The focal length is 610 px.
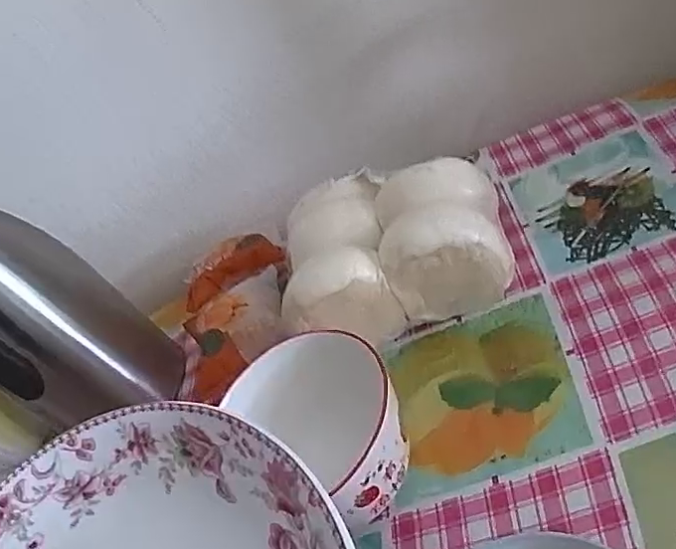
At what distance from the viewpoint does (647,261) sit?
0.342 m

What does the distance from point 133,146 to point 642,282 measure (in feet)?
1.416

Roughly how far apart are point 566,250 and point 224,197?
1.052ft

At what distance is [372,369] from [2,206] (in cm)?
44.7

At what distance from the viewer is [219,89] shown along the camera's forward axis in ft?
1.672

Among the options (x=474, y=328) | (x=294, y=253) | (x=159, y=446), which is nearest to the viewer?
(x=159, y=446)

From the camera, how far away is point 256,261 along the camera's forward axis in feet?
1.636

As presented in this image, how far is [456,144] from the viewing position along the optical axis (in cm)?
54.7

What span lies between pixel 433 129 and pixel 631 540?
39.4 cm

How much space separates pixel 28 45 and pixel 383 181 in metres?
0.331

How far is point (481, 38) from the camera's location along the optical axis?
48.8cm

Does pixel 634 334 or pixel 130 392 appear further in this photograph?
pixel 130 392

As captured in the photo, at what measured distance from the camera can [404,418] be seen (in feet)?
1.152

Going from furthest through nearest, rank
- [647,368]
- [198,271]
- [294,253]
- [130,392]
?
1. [198,271]
2. [130,392]
3. [294,253]
4. [647,368]

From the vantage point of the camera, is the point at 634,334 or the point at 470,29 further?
the point at 470,29

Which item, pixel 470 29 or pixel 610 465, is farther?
pixel 470 29

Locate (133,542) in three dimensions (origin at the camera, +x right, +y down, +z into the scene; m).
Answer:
(-0.063, 0.079, 0.165)

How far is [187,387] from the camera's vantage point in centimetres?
49.5

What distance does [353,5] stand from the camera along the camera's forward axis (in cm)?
47.1

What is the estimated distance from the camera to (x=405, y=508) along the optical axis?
0.309 meters

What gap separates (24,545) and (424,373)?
0.830 ft

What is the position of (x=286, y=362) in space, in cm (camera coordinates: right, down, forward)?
(-3.0, 5.1, 35.3)

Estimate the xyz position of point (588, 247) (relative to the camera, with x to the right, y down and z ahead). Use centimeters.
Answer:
(16.1, -2.5, 37.7)
